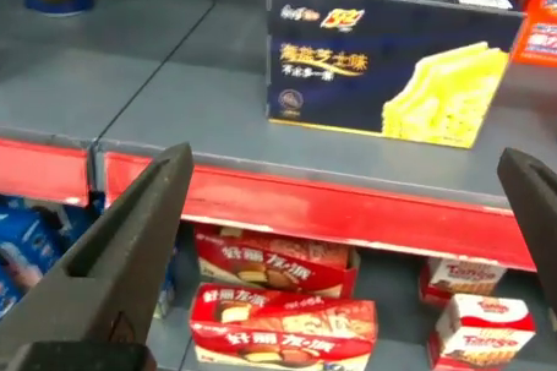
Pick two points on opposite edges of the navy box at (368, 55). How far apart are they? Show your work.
True size: about 17.2 cm
Endpoints: (268, 42), (501, 74)
Size in pixels = sqrt((501 - 268)^2 + (74 - 42)^2) = 235 px
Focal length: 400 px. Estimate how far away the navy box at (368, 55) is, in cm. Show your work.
Depth = focal length * true size / size in pixels = 400 * 17.2 / 235 = 29.3 cm
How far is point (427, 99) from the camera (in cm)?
31.3
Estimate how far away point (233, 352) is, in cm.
55.0
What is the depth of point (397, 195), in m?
0.29
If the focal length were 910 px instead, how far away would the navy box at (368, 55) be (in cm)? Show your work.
Depth = focal length * true size / size in pixels = 910 * 17.2 / 235 = 66.6 cm
